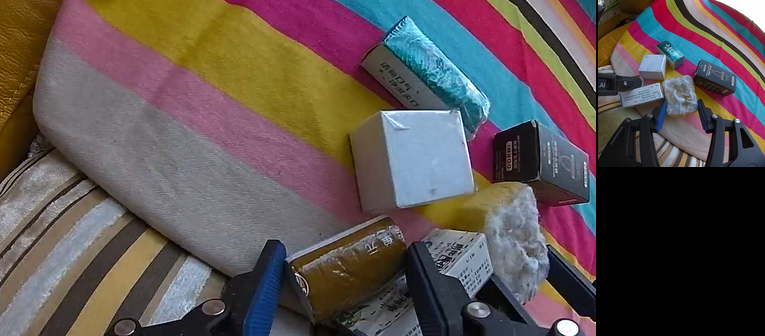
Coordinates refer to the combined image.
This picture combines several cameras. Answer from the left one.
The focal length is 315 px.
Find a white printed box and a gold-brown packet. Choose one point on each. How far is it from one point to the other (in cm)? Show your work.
White printed box: pixel (398, 322), depth ≈ 10.4 cm
Gold-brown packet: pixel (350, 273), depth ≈ 10.5 cm
Difference across the image ≈ 2.6 cm
Depth difference = 10.5 - 10.4 = 0.1 cm
Straight-line distance = √(difference across the image² + depth difference²) = √(2.6² + 0.1²) = 2.6 cm
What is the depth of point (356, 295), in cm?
10.4
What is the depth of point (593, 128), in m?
0.30
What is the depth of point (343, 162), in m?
0.15
